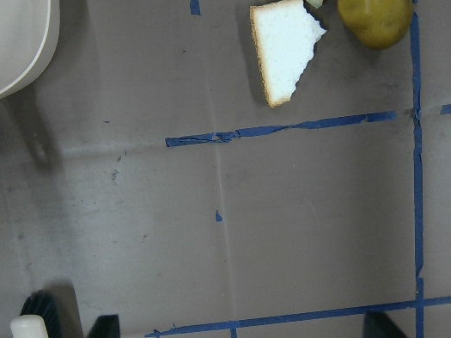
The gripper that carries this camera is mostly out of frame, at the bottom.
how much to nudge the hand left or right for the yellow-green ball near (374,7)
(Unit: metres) 0.144 meters to the right
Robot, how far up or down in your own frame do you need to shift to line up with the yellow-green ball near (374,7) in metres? 0.199 meters up
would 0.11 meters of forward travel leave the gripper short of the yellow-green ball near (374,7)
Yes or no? yes
